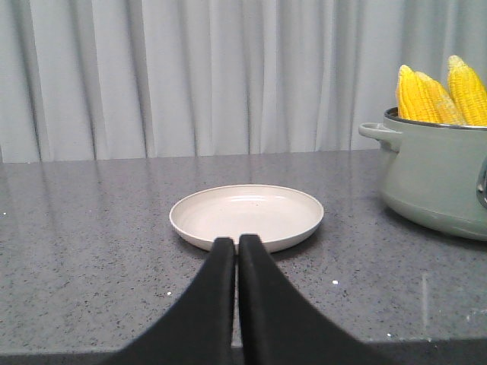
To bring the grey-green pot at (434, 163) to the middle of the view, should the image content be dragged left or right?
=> left
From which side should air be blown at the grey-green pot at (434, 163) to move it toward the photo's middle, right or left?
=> right
